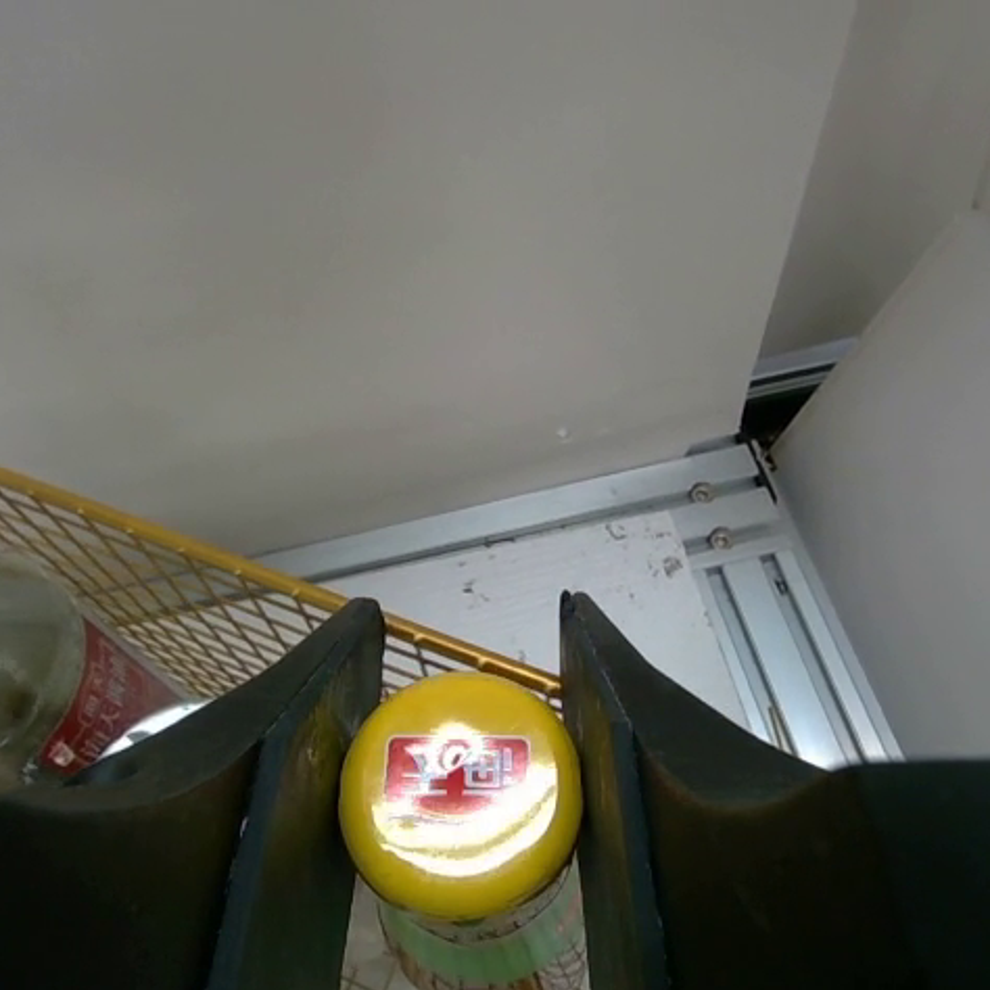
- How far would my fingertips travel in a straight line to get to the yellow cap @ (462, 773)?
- 4.7 centimeters
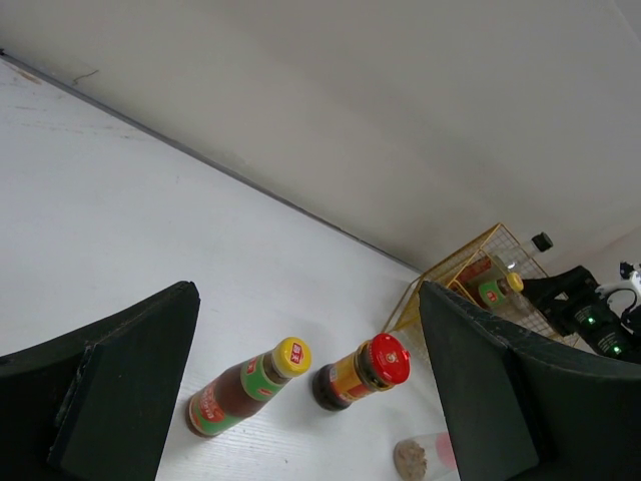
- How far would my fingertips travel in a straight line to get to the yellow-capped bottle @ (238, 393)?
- 25.7 centimeters
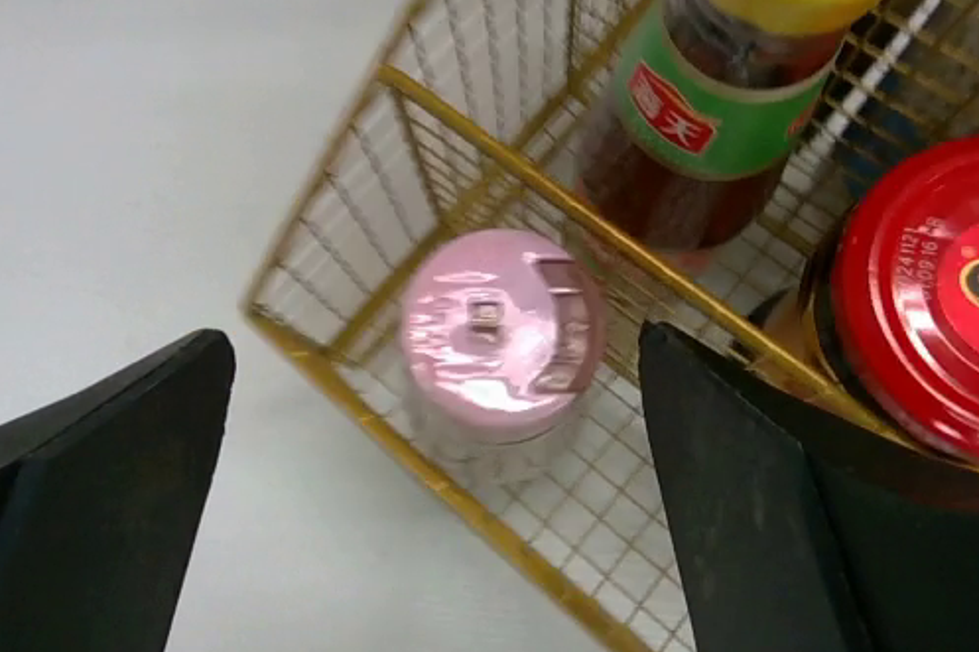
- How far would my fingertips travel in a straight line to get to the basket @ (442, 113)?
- 6.3 centimeters
